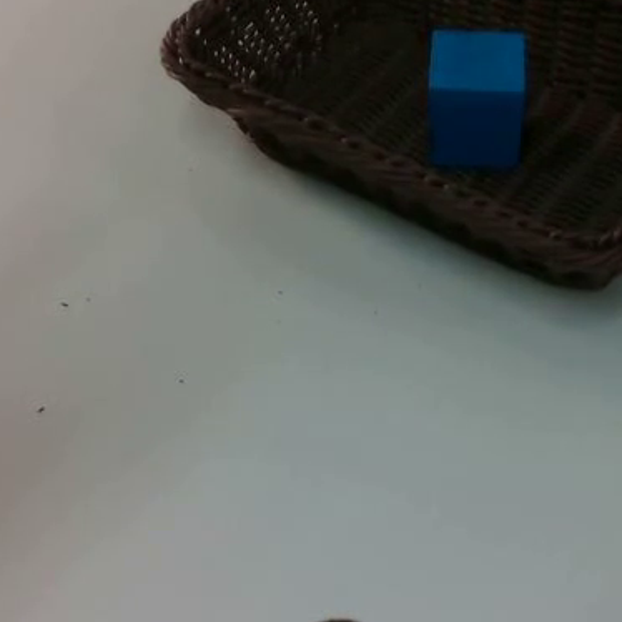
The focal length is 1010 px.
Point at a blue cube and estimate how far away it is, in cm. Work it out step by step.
Position in the image: (474, 67)
Endpoints: (478, 30), (478, 167)
Span in the image = 167 − 30 = 137 px
True span ≈ 6.9 cm
Depth = focal length × true span ÷ span in the image = 1010 × 6.9 ÷ 137 = 50.9 cm
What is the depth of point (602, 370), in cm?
48.3
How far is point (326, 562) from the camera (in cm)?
42.6
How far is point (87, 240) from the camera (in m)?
0.544
